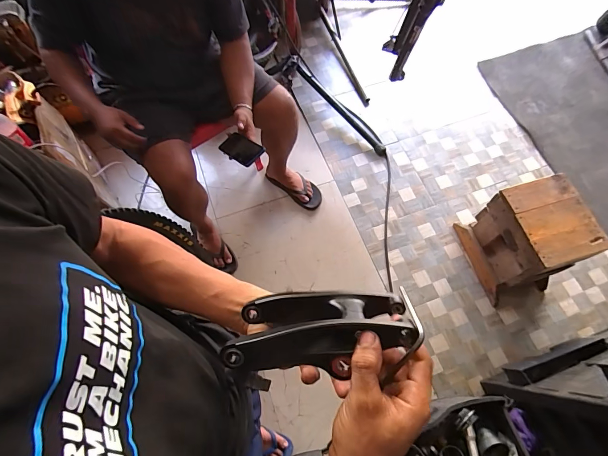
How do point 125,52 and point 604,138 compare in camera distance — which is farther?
point 604,138

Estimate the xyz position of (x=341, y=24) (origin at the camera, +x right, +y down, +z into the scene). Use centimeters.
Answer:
(22.0, -118.9, 204.5)

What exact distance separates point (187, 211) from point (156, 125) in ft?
1.04

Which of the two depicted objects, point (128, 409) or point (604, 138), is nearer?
point (128, 409)

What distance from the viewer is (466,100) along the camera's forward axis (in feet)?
5.96

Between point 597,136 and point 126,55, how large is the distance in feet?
6.84

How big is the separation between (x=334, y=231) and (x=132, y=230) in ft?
3.70

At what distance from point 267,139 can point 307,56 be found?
95.0cm

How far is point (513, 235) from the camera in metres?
1.19

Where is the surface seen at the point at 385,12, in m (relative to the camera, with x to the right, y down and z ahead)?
(0.491, -1.288, 2.086)

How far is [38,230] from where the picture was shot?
0.24 m

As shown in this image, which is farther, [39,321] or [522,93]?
[522,93]

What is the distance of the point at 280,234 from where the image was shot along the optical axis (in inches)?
61.11

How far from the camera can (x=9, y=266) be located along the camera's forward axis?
208 mm

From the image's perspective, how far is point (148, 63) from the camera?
108.1 centimetres

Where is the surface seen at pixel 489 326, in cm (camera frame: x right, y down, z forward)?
(76.7, 40.9, 140.1)

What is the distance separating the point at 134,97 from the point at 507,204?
1.29m

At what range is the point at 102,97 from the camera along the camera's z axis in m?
1.09

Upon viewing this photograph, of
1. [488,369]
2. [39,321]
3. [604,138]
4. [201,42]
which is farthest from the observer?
[604,138]

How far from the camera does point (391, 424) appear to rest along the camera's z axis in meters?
0.28

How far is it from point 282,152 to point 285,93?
0.29 metres

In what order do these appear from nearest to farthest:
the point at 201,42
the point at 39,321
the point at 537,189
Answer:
the point at 39,321 < the point at 201,42 < the point at 537,189

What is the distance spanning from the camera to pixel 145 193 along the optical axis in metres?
1.62
